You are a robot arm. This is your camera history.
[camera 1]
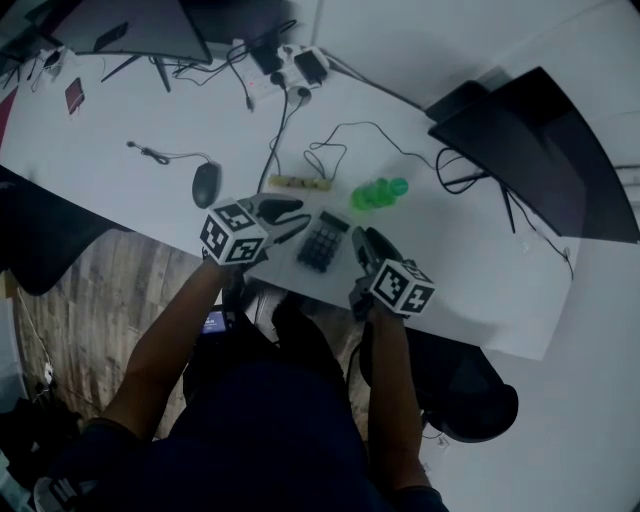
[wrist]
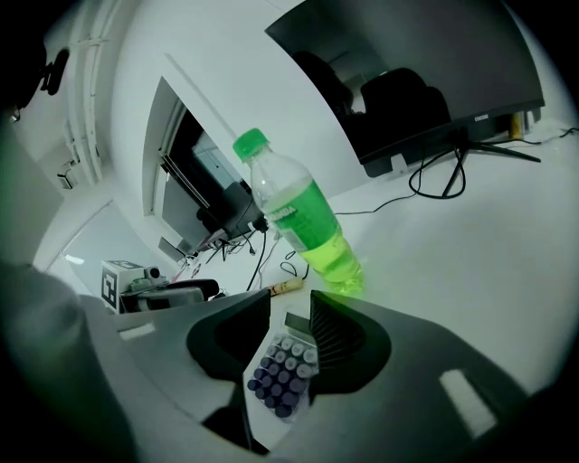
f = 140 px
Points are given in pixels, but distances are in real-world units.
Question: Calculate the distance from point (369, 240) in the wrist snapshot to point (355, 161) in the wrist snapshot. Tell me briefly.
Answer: 32.2cm

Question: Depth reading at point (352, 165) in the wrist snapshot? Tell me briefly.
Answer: Roughly 43.4cm from the viewpoint.

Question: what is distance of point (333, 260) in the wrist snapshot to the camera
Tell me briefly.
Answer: It's roughly 14.4cm from the lens.

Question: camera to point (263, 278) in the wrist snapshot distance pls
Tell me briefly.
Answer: 35.2cm or so.

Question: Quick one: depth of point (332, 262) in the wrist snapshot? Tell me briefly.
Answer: 14.5cm or so.

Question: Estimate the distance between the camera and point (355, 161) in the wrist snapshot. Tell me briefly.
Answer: I'd estimate 42.0cm.

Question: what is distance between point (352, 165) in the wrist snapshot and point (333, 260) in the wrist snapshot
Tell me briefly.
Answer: Looks like 42.3cm.

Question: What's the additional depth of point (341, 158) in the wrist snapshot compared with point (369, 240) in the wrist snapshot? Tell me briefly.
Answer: 19.5cm more distance.

